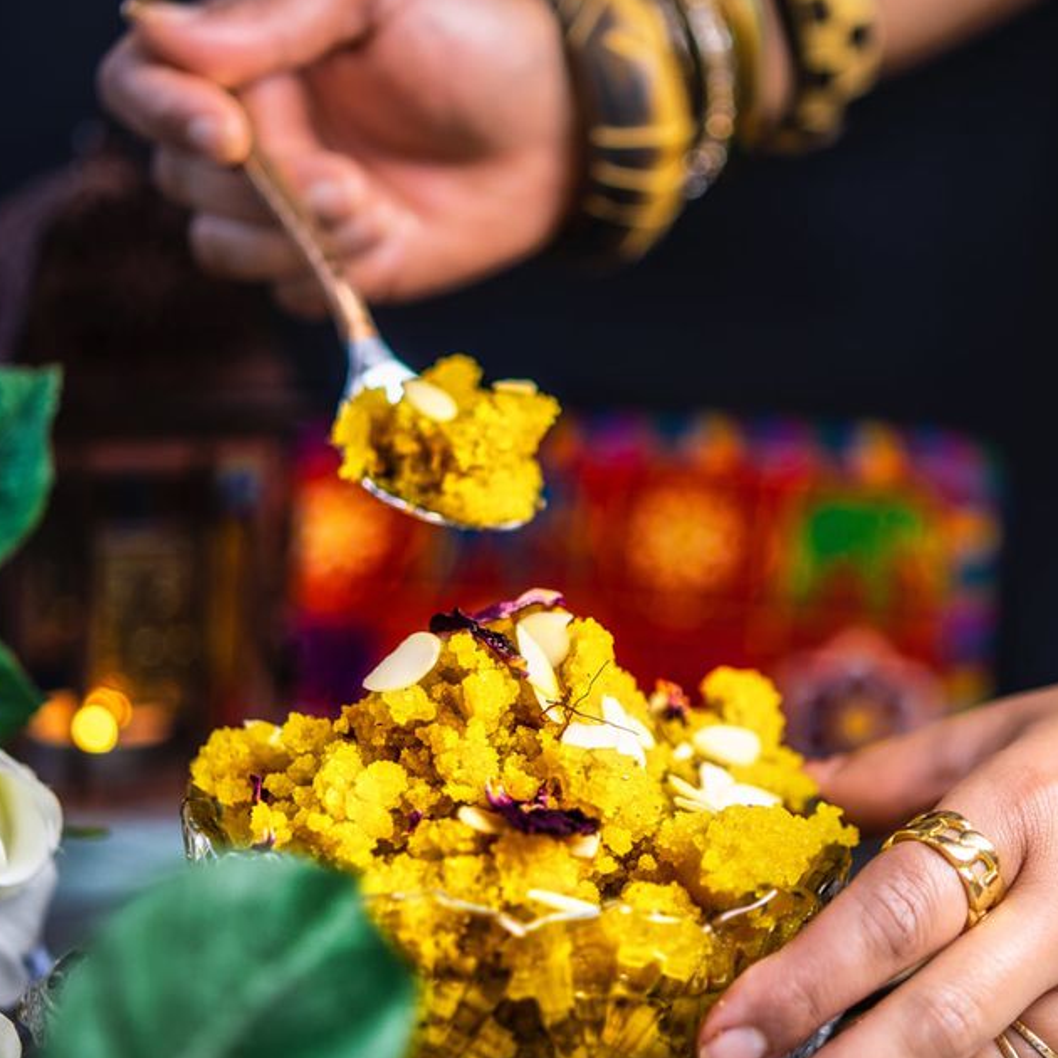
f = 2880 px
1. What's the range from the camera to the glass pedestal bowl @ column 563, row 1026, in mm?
423 mm
